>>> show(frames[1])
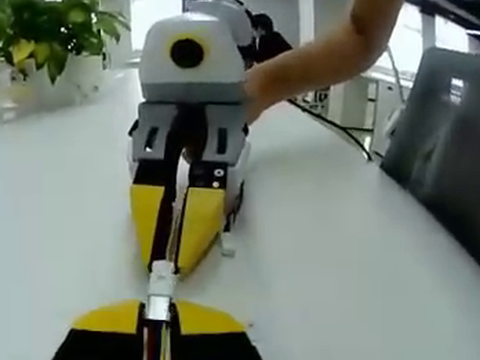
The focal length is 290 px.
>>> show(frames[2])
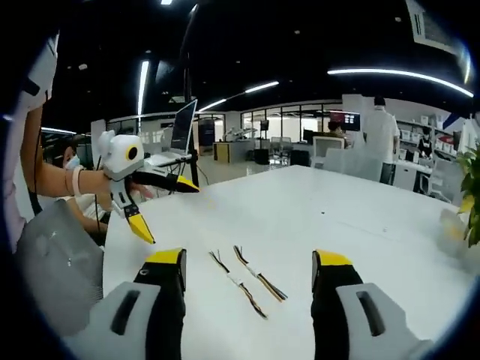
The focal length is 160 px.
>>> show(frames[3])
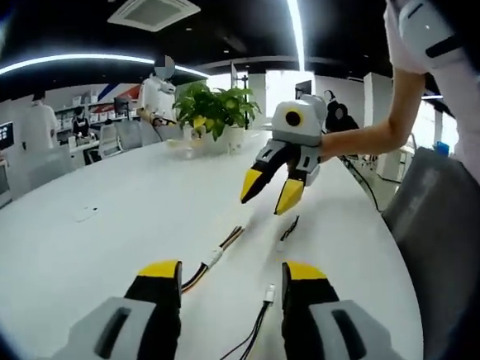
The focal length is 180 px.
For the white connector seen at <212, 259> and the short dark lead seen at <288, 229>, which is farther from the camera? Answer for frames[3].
The short dark lead is further.

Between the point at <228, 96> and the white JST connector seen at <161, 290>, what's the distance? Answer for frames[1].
It's about 14.9 cm.

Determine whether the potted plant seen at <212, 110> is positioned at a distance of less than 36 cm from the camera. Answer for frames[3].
no

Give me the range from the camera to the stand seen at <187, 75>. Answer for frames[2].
The camera is 67.2 cm from the stand seen at <187, 75>.

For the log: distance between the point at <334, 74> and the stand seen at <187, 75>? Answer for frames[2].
That's roughly 427.6 cm.

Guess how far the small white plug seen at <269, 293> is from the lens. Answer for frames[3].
That's 15.1 cm.

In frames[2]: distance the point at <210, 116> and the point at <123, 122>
Around 341.4 cm.

